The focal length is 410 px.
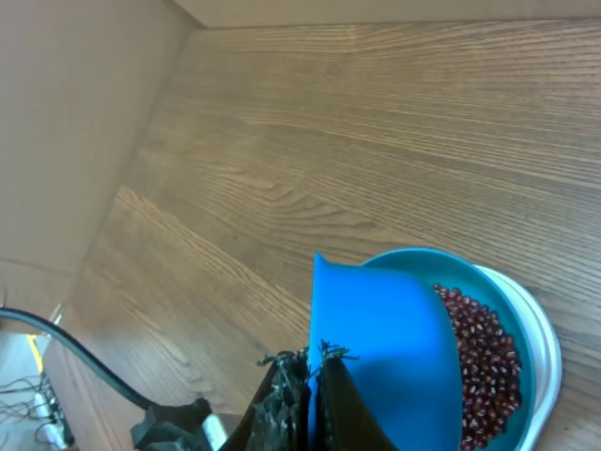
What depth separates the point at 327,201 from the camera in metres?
0.511

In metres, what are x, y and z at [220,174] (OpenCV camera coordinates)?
(-0.131, -0.084, 0.679)

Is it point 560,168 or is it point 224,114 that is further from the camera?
point 224,114

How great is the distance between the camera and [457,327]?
31.2 centimetres

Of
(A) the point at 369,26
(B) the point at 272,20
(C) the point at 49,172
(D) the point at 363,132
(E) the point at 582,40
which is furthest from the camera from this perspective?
(C) the point at 49,172

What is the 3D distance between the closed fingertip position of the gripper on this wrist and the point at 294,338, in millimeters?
400

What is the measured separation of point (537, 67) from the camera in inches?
15.15

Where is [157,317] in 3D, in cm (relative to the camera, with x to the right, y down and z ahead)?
(-23.6, 15.2, 68.1)

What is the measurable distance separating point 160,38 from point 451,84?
2.261 ft

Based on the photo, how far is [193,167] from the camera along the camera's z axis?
2.433ft

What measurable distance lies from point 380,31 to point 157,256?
518 millimetres

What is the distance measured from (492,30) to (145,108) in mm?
739

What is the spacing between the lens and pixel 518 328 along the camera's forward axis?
26.6 cm

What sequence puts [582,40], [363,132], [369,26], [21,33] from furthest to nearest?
[21,33] → [369,26] → [363,132] → [582,40]

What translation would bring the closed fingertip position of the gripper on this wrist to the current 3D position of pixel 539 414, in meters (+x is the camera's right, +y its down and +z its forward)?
(0.171, 0.104, 0.193)

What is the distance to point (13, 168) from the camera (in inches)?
31.54

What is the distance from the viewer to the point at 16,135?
0.787 m

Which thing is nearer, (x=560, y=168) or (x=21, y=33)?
(x=560, y=168)

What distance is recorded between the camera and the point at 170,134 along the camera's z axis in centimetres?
83.3

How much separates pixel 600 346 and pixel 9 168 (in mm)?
954

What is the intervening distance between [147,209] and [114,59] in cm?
32.3

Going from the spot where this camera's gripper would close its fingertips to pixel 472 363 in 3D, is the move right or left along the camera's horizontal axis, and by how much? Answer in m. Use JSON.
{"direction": "right", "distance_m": 0.125}

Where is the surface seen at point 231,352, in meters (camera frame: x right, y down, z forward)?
(-0.092, 0.169, 0.545)

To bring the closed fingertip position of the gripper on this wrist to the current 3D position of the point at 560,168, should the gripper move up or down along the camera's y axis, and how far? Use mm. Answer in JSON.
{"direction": "up", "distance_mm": 85}

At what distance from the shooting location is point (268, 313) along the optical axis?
52.0 cm

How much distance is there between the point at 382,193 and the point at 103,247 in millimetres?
672
